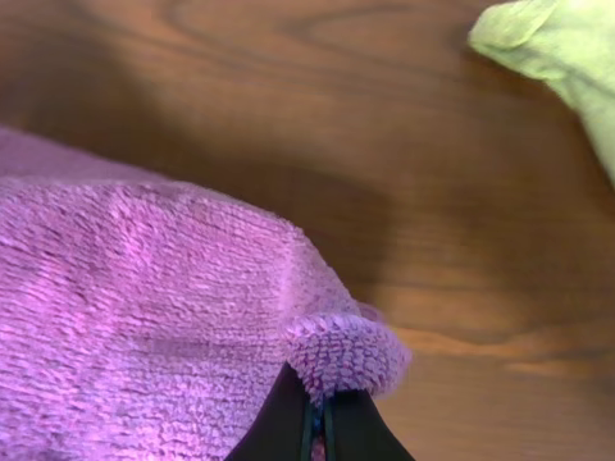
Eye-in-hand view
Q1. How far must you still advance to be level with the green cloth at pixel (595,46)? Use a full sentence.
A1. The approach-axis offset between the TCP and the green cloth at pixel (595,46) is 27.3 cm.

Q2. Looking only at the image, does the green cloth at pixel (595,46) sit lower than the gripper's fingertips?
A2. No.

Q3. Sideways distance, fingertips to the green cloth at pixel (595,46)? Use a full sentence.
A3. I need to move sideways to line up with the green cloth at pixel (595,46), and the move is 21.4 cm to the right.

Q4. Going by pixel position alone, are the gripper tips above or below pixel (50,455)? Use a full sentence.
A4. In the image, the gripper tips are above pixel (50,455).

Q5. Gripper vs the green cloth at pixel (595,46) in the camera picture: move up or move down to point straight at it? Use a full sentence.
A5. Pointing the TCP at the green cloth at pixel (595,46) means moving it in the image up.

